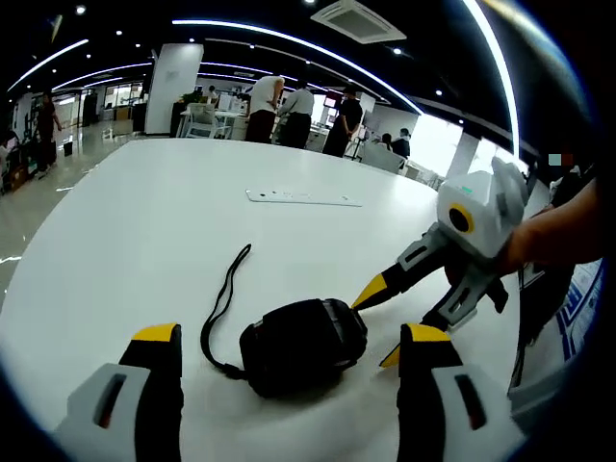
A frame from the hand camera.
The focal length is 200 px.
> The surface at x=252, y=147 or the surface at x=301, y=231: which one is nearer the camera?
surface at x=301, y=231
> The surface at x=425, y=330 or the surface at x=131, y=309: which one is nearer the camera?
surface at x=425, y=330
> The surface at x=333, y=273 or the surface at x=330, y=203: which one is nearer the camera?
surface at x=333, y=273
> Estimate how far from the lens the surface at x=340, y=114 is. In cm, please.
262.8
